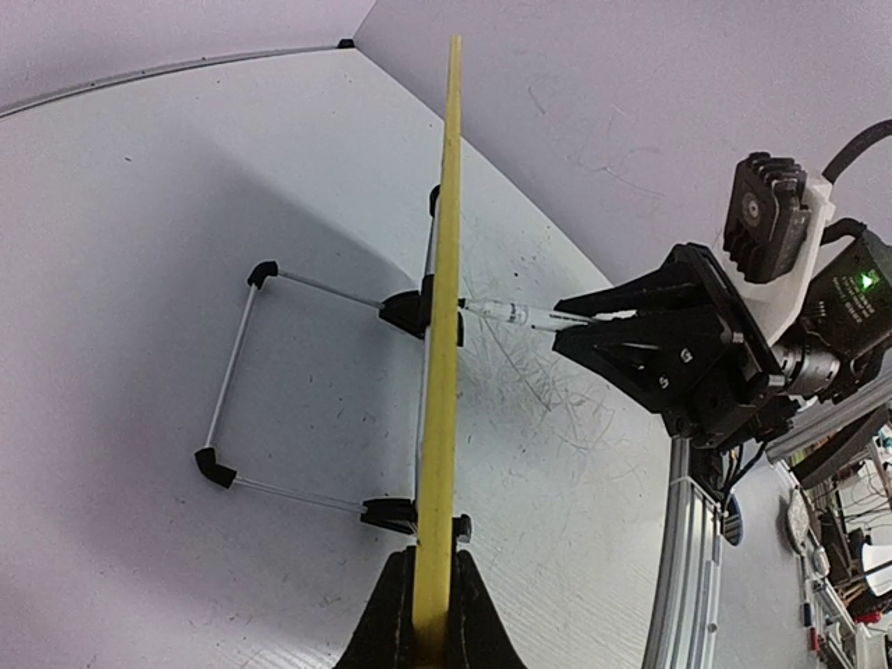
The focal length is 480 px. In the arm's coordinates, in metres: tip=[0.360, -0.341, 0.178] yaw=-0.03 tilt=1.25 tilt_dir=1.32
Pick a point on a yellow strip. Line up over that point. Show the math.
Yellow strip: at (438, 452)
Going straight down, the gripper lands at: (251, 617)
Offset right in the picture ≈ -0.013 m (as if seen from straight overhead; perspective puts the point's pixel right of the landing spot)
Offset up in the picture ≈ 0.016 m
Picture right, in the arm's axes = (cos(yaw), sin(yaw)) = (cos(-0.03), sin(-0.03)) = (1.000, -0.030)
Picture up, in the arm's axes = (-sin(yaw), cos(yaw)) = (0.030, 1.000)
Move = offset right × picture right + offset up × picture up = -0.013 × (1.000, -0.030) + 0.016 × (0.030, 1.000) = (-0.013, 0.016) m
Target = tip + move = (0.360, -0.341) + (-0.013, 0.016) = (0.347, -0.325) m
Distance to move = √((-0.013)² + 0.016²) = 0.021 m
Lined up already (within 0.02 m)? 0.021 ≥ 0.02, so no
